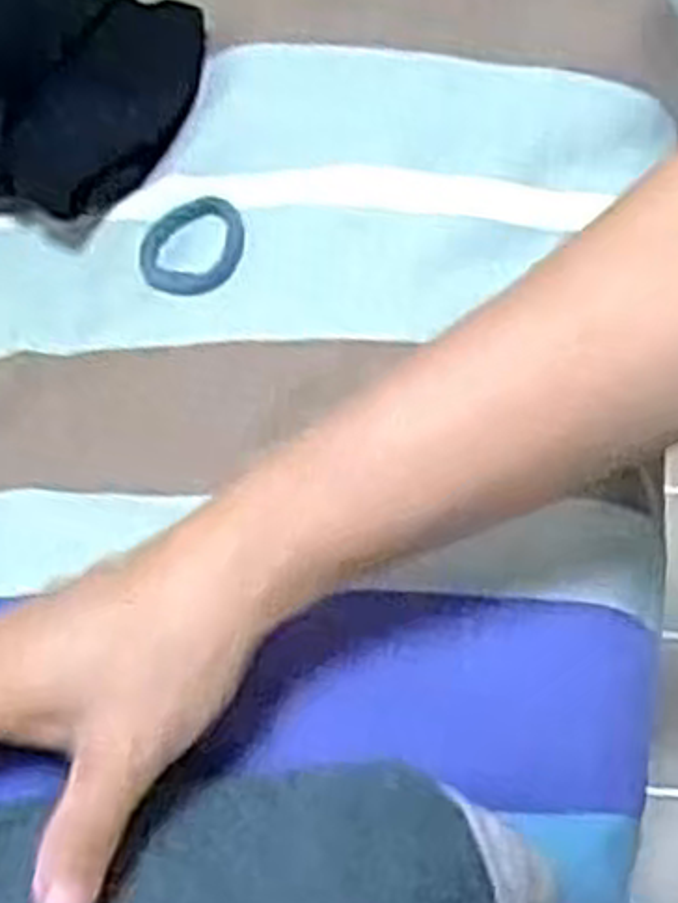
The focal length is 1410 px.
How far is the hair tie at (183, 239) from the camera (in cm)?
51.5
